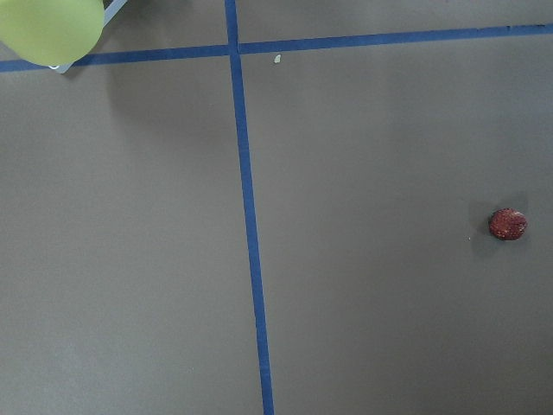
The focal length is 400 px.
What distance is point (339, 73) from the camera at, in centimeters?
37.9 centimeters
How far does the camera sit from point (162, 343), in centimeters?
38.0 centimeters
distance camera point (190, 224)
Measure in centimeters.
37.6 centimeters
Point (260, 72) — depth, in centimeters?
37.5 centimeters
